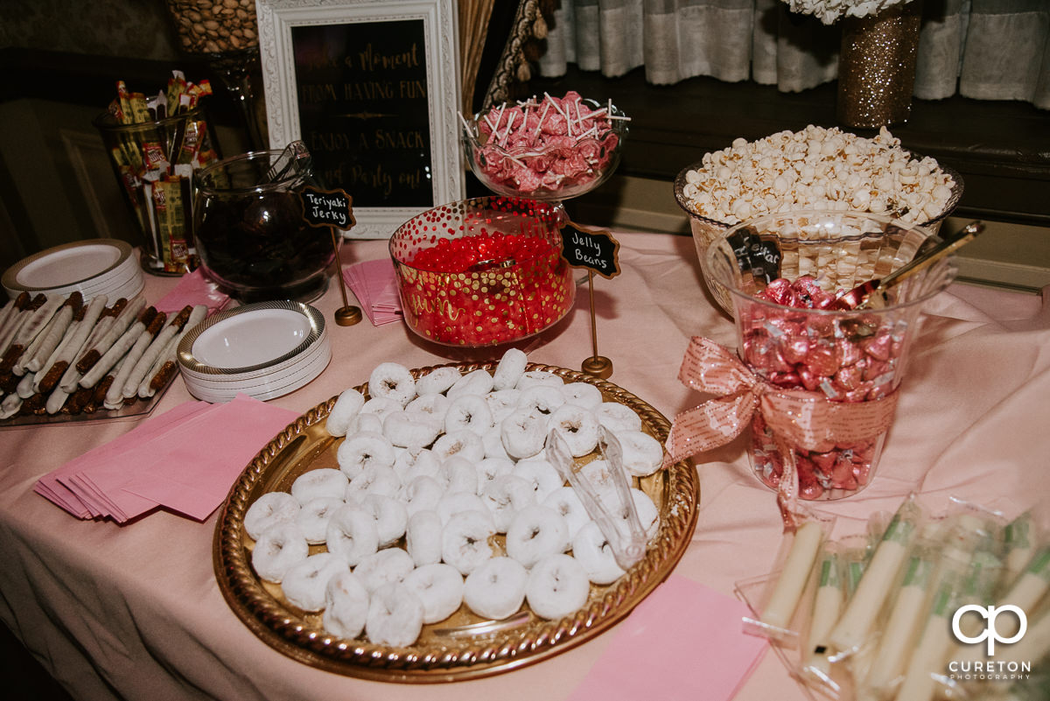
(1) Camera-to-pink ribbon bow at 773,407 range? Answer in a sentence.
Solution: The picture puts the pink ribbon bow at 773,407 at a depth of 77.5 centimeters.
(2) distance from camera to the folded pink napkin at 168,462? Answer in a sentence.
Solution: Along the camera's viewing axis, the folded pink napkin at 168,462 is 96.0 centimeters out.
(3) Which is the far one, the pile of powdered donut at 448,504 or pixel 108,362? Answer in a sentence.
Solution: Between the pile of powdered donut at 448,504 and pixel 108,362, the more distant from the lens is pixel 108,362.
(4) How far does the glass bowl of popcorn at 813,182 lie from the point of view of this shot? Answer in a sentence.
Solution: From the viewpoint of this photo, the glass bowl of popcorn at 813,182 is 100.5 centimeters away.
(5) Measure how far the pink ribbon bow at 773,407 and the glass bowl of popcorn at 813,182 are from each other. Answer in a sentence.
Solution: The distance separating the pink ribbon bow at 773,407 and the glass bowl of popcorn at 813,182 is roughly 33.5 centimeters.
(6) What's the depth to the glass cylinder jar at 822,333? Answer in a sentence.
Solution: Measured from the camera, the glass cylinder jar at 822,333 is 75.6 centimeters away.
